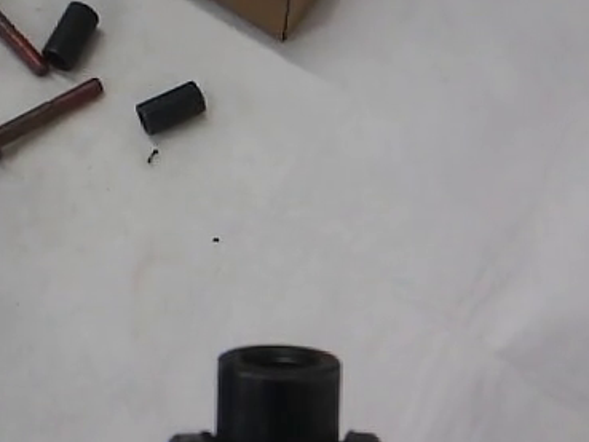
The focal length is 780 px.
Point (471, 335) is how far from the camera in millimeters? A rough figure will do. Approximately 399 mm.
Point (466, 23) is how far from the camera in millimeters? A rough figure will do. Approximately 455 mm.
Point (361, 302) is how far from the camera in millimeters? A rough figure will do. Approximately 398 mm.
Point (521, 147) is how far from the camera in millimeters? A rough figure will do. Approximately 435 mm.
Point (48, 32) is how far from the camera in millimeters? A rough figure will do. Approximately 422 mm.
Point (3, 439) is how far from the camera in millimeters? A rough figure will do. Approximately 356 mm.
